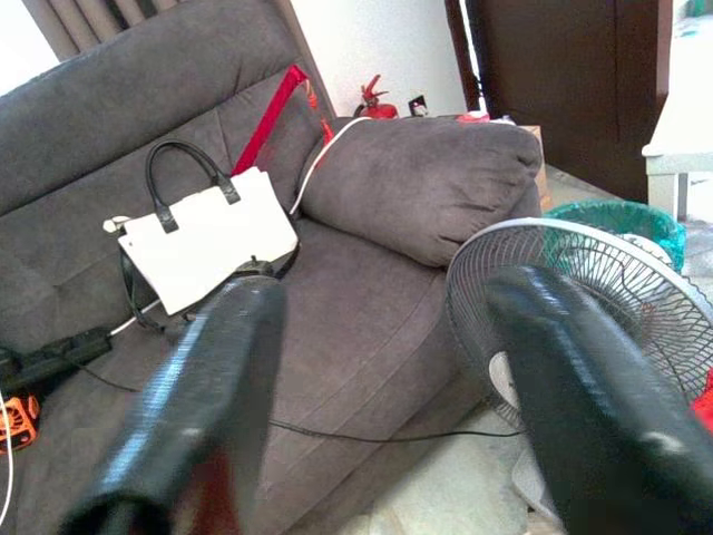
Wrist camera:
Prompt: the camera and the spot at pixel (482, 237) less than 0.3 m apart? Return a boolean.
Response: false

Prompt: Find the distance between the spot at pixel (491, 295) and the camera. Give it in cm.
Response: 9.9

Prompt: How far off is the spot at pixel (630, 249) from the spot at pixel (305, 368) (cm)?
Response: 43.2

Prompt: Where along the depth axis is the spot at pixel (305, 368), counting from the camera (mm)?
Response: 647

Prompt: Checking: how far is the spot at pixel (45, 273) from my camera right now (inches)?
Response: 34.4

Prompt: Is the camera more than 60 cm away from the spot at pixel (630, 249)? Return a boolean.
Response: false

